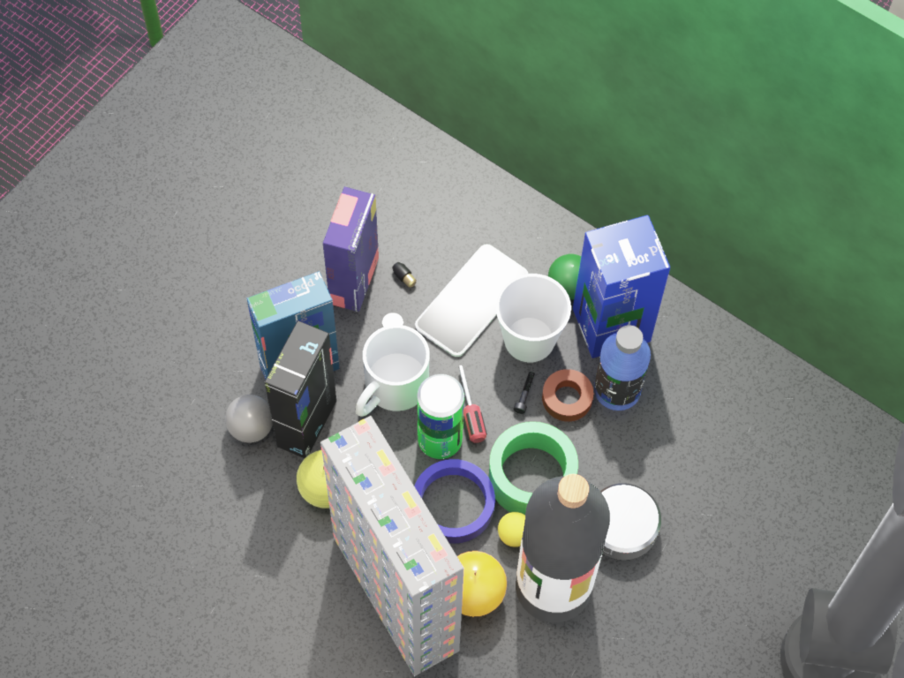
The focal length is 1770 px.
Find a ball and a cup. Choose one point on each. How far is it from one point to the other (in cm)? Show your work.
Ball: at (249, 418), depth ≈ 206.4 cm
Cup: at (531, 315), depth ≈ 217.8 cm
Difference across the image ≈ 35.7 cm
Depth difference = 217.8 − 206.4 = 11.4 cm
Total distance = √(difference across the image² + depth difference²) = √(35.7² + 11.4²) = 37.5 cm
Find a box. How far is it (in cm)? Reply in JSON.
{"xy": [301, 389], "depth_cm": 194.5}
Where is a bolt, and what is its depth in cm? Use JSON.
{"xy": [521, 404], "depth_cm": 211.9}
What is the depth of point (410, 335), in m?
2.105
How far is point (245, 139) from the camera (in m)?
2.296
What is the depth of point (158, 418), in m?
2.122
